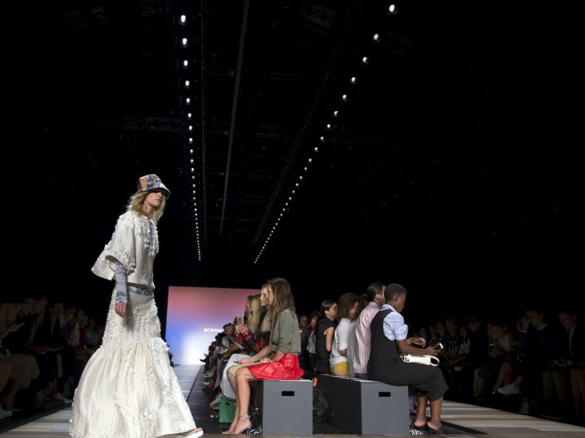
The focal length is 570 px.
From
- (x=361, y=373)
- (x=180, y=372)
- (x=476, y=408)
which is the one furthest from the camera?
(x=180, y=372)

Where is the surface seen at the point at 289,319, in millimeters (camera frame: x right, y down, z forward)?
(-24, 687, 3867)

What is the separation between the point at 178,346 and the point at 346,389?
11.3 metres

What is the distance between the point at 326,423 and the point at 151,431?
7.76 feet

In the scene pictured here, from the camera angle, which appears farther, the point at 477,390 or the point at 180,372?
the point at 180,372

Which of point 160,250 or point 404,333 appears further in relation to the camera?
point 160,250

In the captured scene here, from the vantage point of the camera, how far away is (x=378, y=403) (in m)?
3.83

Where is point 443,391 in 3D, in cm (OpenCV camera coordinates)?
(106, 122, 404)

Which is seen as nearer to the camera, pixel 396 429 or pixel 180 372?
pixel 396 429

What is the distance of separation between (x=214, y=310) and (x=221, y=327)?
1.61 feet

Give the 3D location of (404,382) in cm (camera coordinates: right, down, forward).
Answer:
(76, 110, 387)

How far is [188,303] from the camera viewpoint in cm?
1502

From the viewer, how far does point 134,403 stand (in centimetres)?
241

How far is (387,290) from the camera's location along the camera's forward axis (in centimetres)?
413

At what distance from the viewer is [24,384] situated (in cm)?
509

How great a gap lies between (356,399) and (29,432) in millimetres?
2122

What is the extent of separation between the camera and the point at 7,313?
5192 millimetres

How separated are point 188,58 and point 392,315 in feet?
10.9

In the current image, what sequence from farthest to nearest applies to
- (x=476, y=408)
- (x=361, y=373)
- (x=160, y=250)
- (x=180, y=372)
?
(x=160, y=250) > (x=180, y=372) > (x=476, y=408) > (x=361, y=373)

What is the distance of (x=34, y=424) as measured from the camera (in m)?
3.96

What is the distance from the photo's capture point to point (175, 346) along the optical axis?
14.7 m

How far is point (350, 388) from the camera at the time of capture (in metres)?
4.07

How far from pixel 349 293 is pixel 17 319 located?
333cm
